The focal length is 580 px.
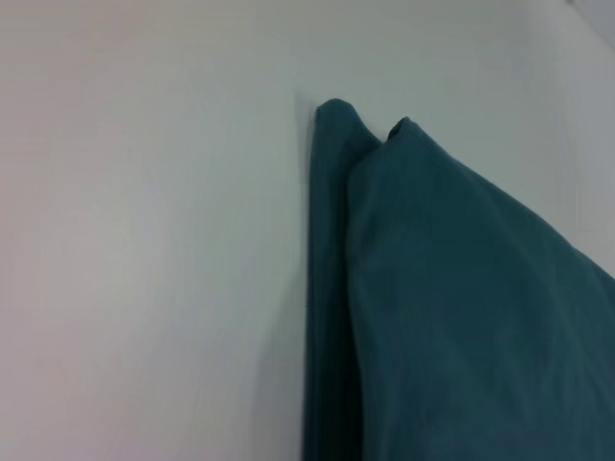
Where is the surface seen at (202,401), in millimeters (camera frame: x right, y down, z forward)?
(-32, 54, 191)

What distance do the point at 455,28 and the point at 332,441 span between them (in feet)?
1.392

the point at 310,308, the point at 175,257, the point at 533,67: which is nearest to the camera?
the point at 175,257

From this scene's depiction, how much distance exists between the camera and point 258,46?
30.9 cm

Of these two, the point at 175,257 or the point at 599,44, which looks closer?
the point at 175,257

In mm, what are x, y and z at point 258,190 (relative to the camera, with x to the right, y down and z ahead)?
(-18, -19, 256)

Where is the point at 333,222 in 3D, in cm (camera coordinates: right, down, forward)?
(1.6, -0.6, 27.7)

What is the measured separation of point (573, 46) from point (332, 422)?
76.8 cm

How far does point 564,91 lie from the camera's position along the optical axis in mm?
663

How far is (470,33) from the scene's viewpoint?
547mm

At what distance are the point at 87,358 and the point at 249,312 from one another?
0.064 meters

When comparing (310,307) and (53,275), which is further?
(310,307)

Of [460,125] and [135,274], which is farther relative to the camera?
[460,125]

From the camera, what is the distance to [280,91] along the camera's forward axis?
30.3 cm

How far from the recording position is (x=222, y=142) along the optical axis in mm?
256

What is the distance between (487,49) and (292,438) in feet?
1.523

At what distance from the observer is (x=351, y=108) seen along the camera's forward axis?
13.26 inches

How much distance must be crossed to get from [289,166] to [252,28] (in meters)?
0.088

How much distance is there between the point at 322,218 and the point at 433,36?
0.280 m

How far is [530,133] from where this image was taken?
51.7 centimetres

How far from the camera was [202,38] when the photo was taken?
28.1cm

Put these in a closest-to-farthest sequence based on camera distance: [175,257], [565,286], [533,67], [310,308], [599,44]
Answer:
[175,257]
[310,308]
[565,286]
[533,67]
[599,44]

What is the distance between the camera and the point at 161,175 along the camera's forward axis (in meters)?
0.224
